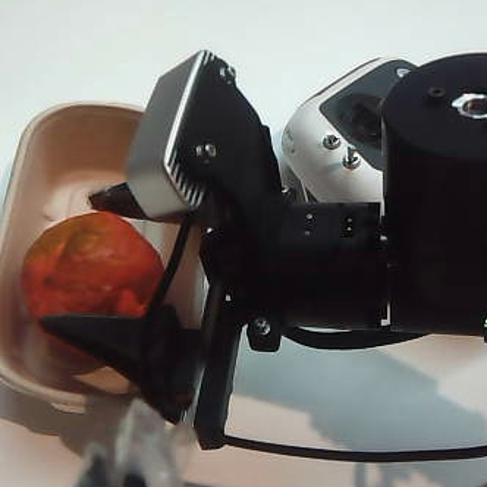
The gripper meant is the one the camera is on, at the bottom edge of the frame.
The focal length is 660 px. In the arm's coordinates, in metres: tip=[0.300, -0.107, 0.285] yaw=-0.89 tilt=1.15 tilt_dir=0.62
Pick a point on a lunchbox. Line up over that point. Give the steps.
Lunchbox: at (40, 150)
Going straight down, the gripper lands: below the image
Gap right in the image ≈ -0.048 m
Gap up in the image ≈ 0.246 m
Image right, in the arm's axes = (cos(yaw), sin(yaw)) = (cos(-0.89), sin(-0.89)) = (0.629, -0.777)
Image up, in the arm's axes = (-sin(yaw), cos(yaw)) = (0.777, 0.629)
Move = gap right * image right + gap up * image up = -0.048 * (0.629, -0.777) + 0.246 * (0.777, 0.629) = (0.161, 0.192) m
Target = tip + move = (0.300, -0.107) + (0.161, 0.192) = (0.461, 0.085) m
Distance to move = sqrt(0.161^2 + 0.192^2) = 0.251 m
Already lined up (within 0.02 m)? 0.251 >= 0.02, so no
